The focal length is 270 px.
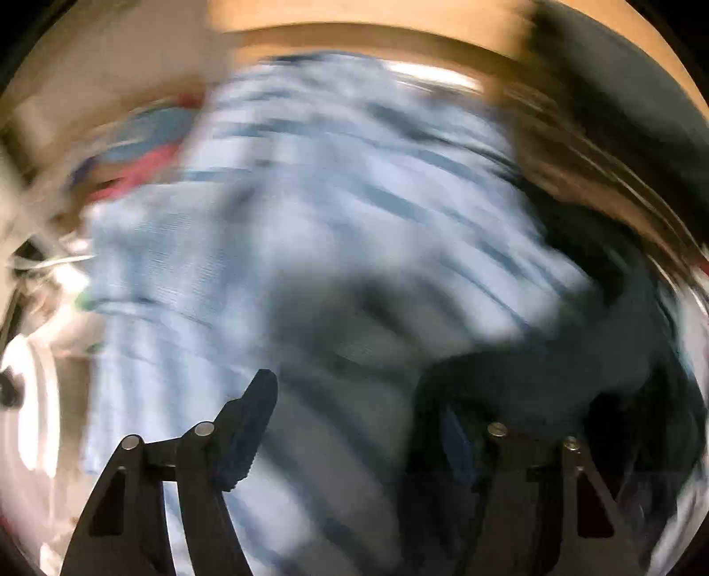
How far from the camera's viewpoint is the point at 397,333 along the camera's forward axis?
0.482ft

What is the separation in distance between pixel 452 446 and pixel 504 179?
0.215 metres

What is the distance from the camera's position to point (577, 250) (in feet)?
0.528

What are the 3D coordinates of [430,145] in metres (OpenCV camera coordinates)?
(0.064, -0.126, 0.193)

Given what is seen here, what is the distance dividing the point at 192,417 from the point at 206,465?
9.2 centimetres

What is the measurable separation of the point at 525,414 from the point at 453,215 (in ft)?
0.476

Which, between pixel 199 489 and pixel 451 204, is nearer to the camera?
pixel 199 489

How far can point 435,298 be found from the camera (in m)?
0.157

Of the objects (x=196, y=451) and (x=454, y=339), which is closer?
(x=196, y=451)

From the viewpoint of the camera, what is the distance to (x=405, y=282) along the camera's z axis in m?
0.155

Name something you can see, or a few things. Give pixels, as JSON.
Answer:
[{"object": "tan wooden band", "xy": [354, 26]}, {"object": "blue striped shirt", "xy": [309, 212]}]

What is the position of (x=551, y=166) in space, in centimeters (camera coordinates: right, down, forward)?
(16.0, -10.7, 15.6)

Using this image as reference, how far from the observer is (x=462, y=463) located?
6.9 cm

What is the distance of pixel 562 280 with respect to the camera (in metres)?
0.164

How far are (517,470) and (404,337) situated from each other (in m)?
0.100

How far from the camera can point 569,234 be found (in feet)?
0.536

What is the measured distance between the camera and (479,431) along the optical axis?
0.233 ft
